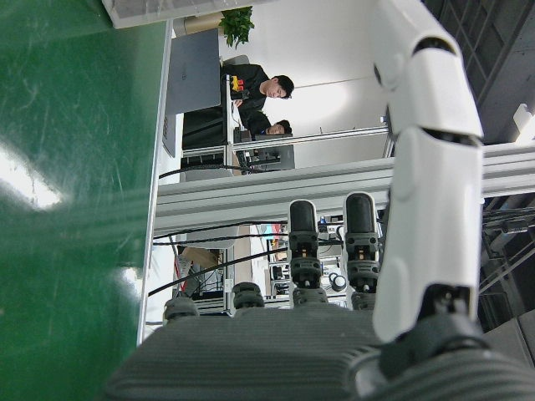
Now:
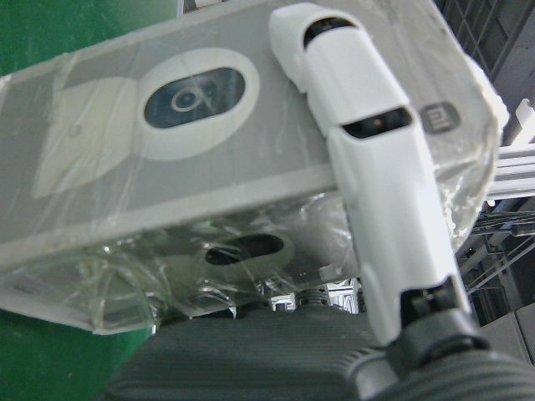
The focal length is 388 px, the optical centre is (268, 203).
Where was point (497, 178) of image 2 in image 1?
[486, 176]
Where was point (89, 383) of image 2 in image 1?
[67, 372]
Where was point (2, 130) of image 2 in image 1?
out of view
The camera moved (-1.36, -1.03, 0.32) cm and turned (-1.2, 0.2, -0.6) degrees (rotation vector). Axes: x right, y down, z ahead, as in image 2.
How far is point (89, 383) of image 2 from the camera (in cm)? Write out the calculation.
Same point in image 1: (67, 372)
Lens distortion: small
With the camera's turn undone = (67, 372) rotated by (1.2, -0.2, 0.6) degrees = (65, 361)
Parallax in x = 65 - 89 = -24 px
Pixels from centre = 65 - 268 = -203 px
Depth = (focal length × move right - pixels from centre × move ahead) / parallax = (388 × (-1.36) - (-203) × 0.32) / (-24) = (-527.68 - (-64.96)) / (-24) = -462.72 / (-24) = 19.3 cm
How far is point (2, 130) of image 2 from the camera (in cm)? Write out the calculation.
Same point in image 1: out of view, so can't triangulate
Estimated depth ≈ 12.4 cm
